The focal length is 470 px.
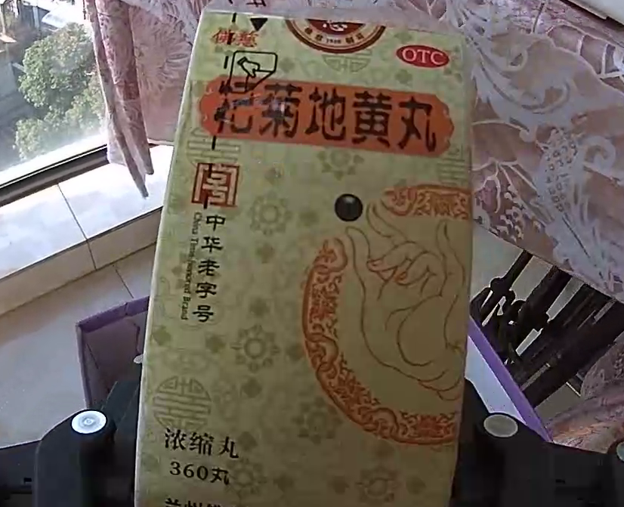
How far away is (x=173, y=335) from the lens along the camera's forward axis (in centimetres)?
6.7

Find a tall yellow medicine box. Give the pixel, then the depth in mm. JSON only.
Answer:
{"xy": [307, 282], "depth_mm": 69}

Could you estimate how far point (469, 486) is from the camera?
7.0cm

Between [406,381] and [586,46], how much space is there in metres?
0.202

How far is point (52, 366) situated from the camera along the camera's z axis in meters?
0.767

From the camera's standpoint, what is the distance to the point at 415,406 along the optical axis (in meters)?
0.068

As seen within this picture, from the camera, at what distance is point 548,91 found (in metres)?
0.204

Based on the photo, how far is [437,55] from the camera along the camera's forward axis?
75mm

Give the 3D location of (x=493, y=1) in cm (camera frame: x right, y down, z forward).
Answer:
(9.7, -12.8, 20.4)

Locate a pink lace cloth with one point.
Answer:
(602, 146)

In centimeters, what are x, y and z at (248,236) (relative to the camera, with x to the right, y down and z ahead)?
(-1.0, -0.3, 6.9)

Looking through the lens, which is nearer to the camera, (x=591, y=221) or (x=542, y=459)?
(x=542, y=459)

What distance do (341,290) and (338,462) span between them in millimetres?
26

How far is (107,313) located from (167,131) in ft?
1.885

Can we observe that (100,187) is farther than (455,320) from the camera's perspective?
Yes

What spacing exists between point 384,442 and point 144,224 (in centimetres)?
93.5

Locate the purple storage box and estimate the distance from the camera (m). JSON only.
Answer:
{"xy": [103, 335], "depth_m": 0.263}

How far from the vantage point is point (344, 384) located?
0.068 meters

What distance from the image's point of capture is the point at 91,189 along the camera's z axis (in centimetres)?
92.6
